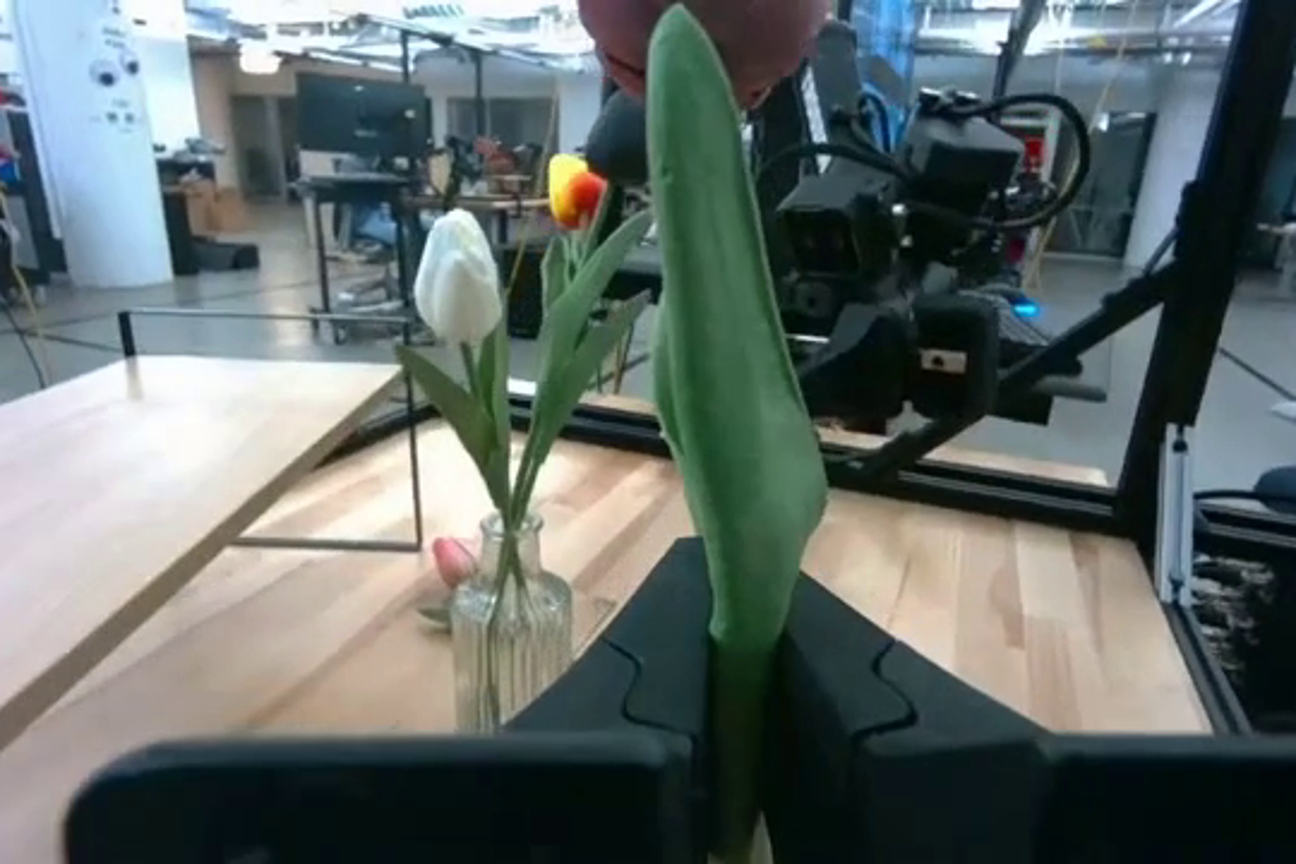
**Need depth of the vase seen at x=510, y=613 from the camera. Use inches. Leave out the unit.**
15.0

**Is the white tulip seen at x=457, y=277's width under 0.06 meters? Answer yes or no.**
Yes

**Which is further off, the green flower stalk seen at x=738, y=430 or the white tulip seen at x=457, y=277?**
white tulip

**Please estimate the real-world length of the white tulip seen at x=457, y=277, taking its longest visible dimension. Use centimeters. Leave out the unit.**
4.6

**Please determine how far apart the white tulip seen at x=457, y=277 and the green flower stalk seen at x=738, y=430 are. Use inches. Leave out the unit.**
8.9

